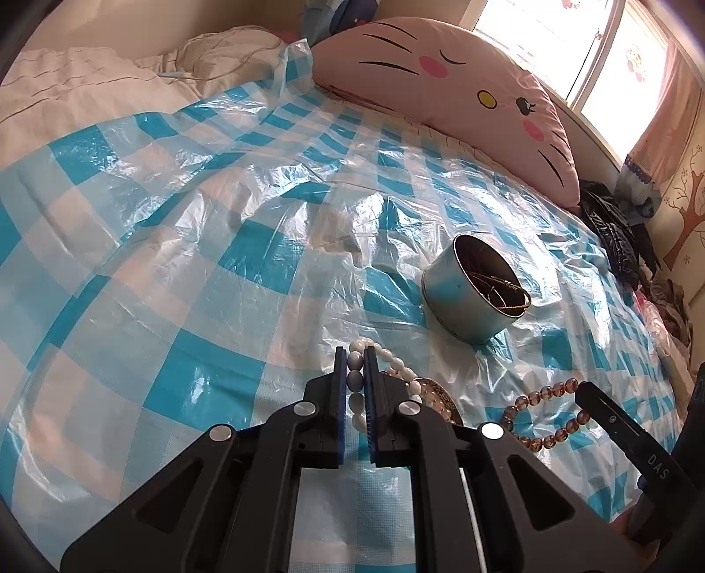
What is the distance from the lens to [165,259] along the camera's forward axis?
147mm

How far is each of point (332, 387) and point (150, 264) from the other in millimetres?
137

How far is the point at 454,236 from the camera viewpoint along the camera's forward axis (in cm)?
32.6

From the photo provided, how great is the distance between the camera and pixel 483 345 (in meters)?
0.231

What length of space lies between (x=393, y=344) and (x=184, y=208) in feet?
0.613

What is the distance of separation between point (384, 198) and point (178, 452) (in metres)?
0.307

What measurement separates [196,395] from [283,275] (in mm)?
107

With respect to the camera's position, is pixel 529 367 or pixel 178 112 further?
pixel 178 112

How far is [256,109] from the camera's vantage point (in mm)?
374

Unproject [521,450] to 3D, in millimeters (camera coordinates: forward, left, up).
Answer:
(55, -48, -46)

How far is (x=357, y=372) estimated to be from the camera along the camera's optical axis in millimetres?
117

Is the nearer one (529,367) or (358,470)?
(358,470)

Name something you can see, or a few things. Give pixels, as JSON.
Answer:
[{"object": "sunlit window", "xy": [573, 49]}, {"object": "shiny black jacket", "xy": [617, 238]}, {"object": "rumpled cream quilt", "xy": [88, 93]}]

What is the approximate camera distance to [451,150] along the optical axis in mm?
669

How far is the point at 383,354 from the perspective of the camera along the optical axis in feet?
0.507

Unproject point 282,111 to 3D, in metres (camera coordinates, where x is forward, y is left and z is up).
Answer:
(0.448, 0.134, 0.351)

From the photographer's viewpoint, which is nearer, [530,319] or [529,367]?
[529,367]

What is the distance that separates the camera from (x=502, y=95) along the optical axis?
0.605 m
